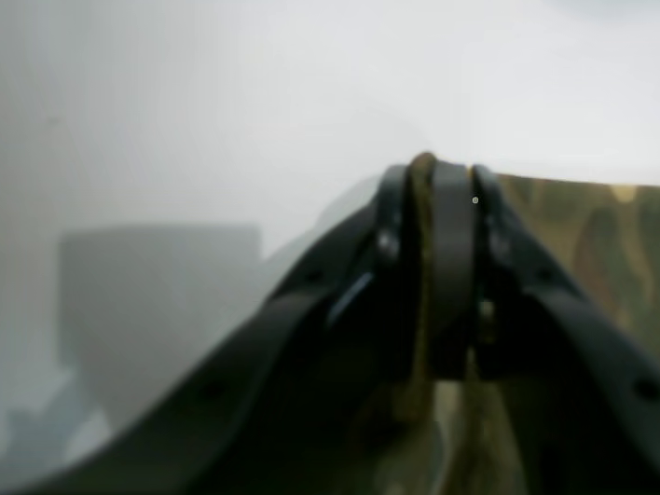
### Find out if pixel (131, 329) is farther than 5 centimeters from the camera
Yes.

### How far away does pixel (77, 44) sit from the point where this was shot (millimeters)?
Roughly 127 millimeters.

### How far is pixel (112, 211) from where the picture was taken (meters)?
Roughly 0.125 meters.

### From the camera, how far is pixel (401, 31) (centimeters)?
Roughly 11.4 centimeters.

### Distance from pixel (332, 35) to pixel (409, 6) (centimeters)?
Roughly 1.9 centimeters.

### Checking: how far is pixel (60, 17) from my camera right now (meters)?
Roughly 0.129 meters.

